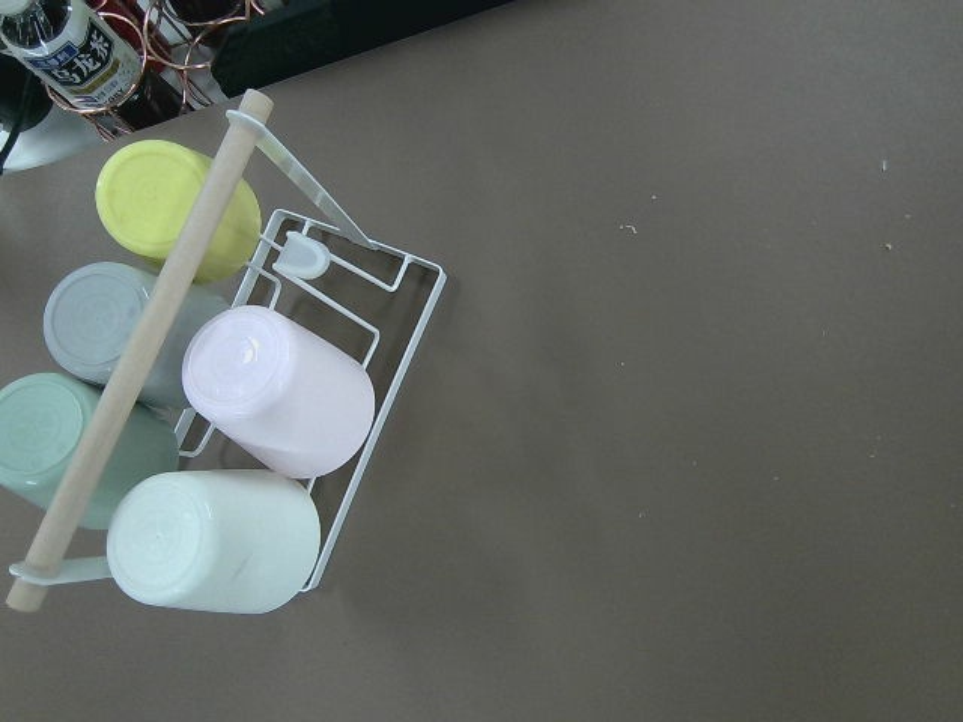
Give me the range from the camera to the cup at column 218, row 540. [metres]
0.307 metres.

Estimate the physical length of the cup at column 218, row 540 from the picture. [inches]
4.0 inches.

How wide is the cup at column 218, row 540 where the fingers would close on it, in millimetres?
64 millimetres.

